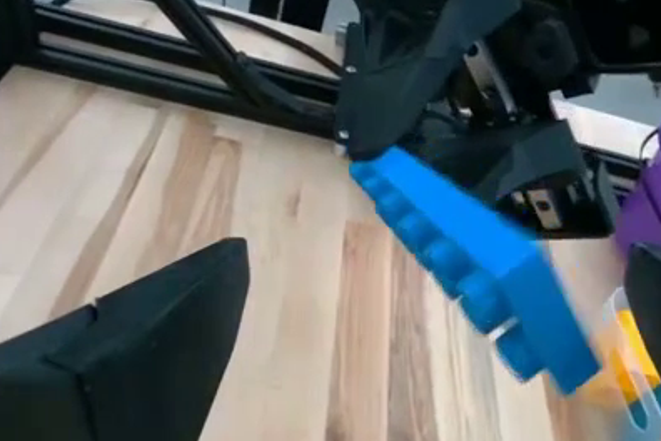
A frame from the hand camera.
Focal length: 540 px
A gripper closing on the block near (476,251) needs an opening of about 17mm.
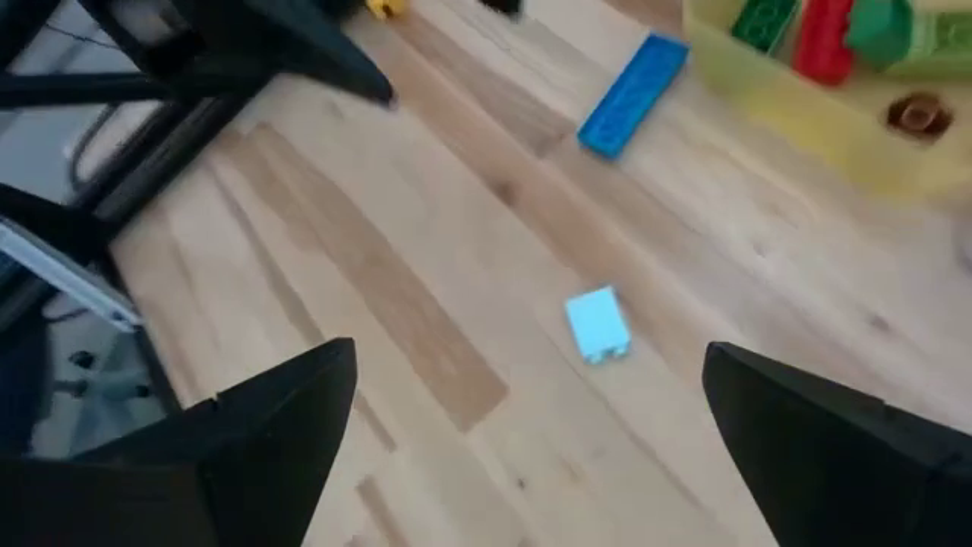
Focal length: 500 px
A gripper closing on the small pale blue block near (599,327) needs an opening of about 32mm.
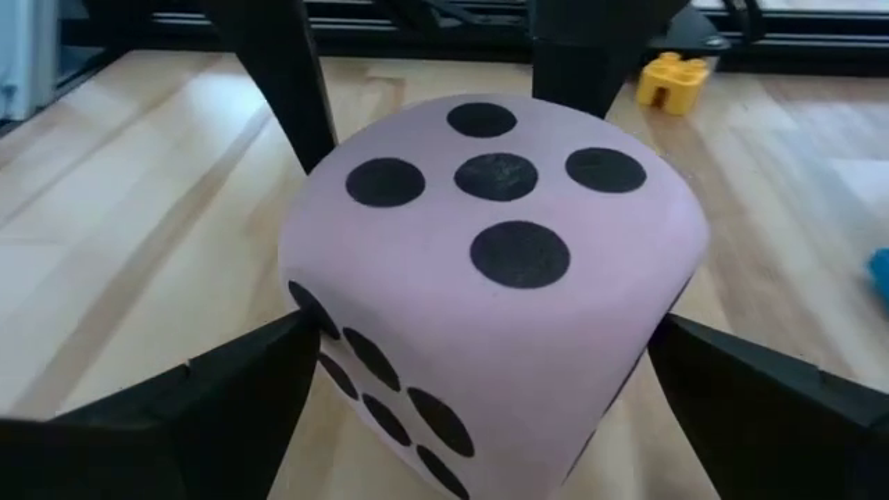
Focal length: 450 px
A gripper closing on the small yellow block near (674,77) needs an opening of about 34mm.
